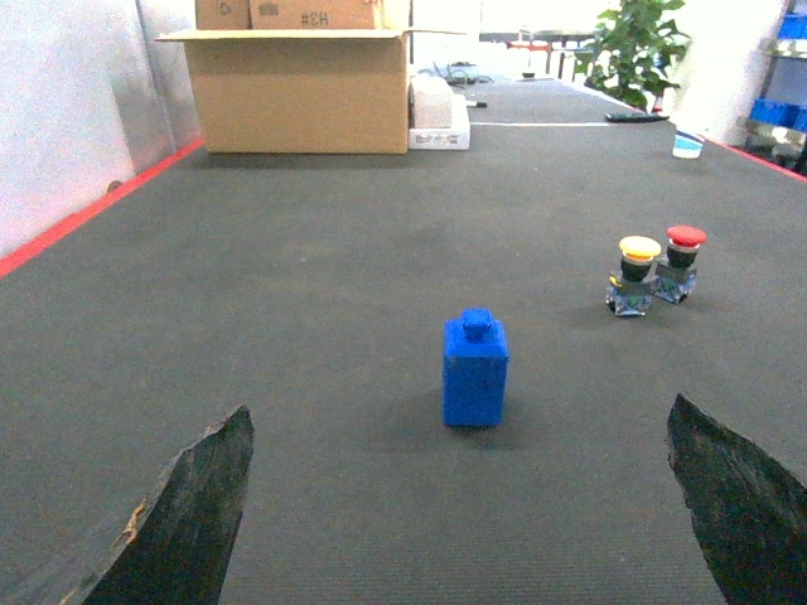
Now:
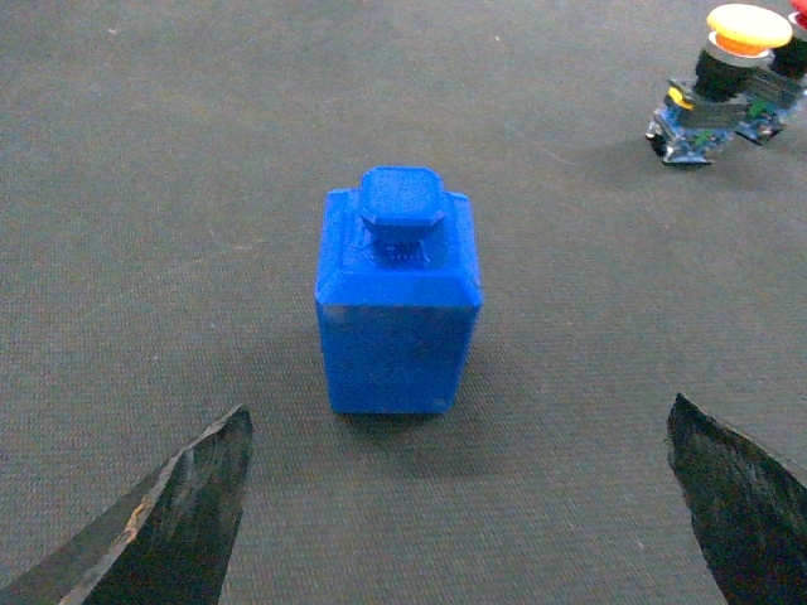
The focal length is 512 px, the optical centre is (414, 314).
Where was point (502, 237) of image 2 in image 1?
[523, 353]
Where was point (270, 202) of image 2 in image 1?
[401, 339]
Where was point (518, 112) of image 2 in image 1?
[531, 292]
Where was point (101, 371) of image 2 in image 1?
[334, 408]
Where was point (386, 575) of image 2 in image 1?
[475, 482]
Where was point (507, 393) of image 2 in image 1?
[528, 418]
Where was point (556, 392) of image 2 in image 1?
[553, 418]
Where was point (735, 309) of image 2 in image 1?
[652, 383]
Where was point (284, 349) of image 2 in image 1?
[417, 400]
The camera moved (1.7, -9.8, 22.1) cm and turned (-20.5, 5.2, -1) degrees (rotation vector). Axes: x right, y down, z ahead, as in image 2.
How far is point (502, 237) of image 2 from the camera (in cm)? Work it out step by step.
Match in image 1: (523, 353)
Lens distortion: small
Without the rotation = (523, 353) rotated by (20.5, -5.2, 1) degrees = (479, 168)
Shift in y = 168 - 237 = -69 px
Pixels from centre = 168 - 314 = -146 px
Depth = (focal length * move down - pixels from centre * move ahead) / shift = (512 * (-9.8) - (-146) * 22.1) / (-69) = (-5017.6 - (-3226.6)) / (-69) = -1791 / (-69) = 26.0 cm
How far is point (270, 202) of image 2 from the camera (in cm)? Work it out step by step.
Match in image 1: (401, 339)
Lens distortion: small
Without the rotation = (401, 339) rotated by (20.5, -5.2, 1) degrees = (353, 149)
Shift in x = 353 - 270 = 83 px
Pixels from centre = 353 - 414 = -61 px
Depth = (focal length * move right - pixels from centre * move ahead) / shift = (512 * 1.7 - (-61) * 22.1) / 83 = (870.4 - (-1348.1)) / 83 = 2218.5 / 83 = 26.7 cm
